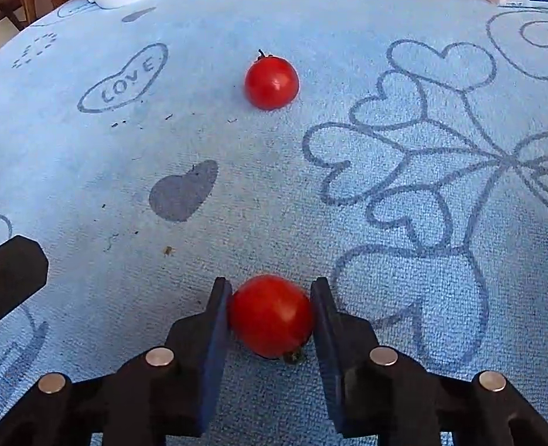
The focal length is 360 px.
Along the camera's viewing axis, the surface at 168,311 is 13.3 centimeters out.
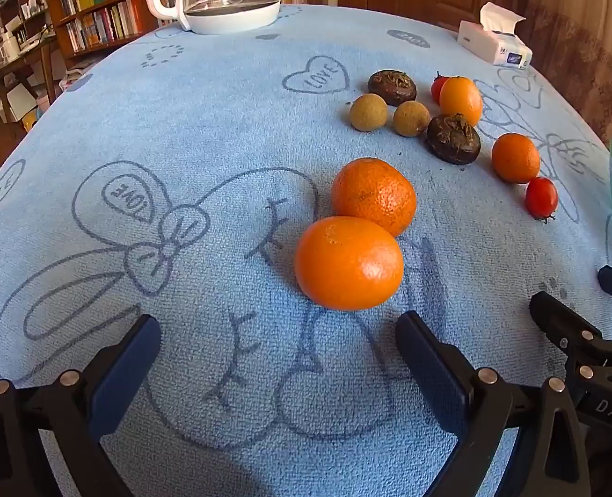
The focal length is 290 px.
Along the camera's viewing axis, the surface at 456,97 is 17.6 centimeters out.
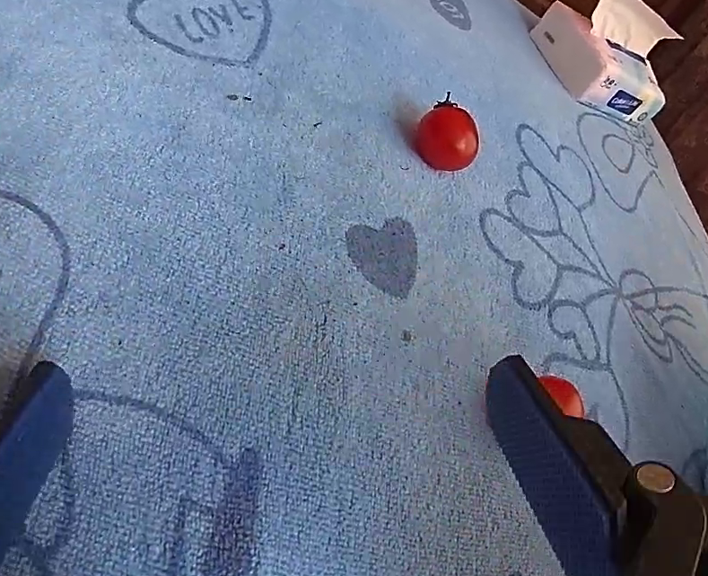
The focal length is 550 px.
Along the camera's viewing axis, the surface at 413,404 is 16.7 centimeters out.
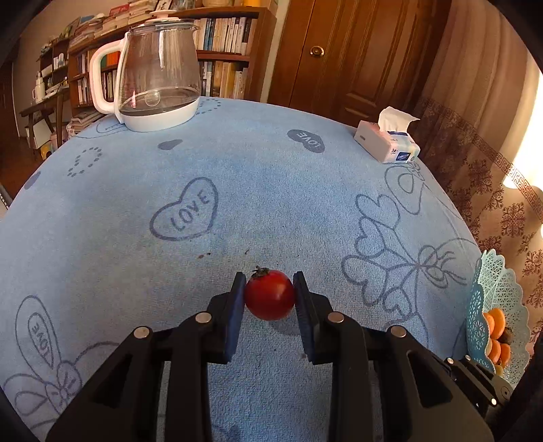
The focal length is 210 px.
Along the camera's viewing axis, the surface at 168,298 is 12.9 centimeters out.
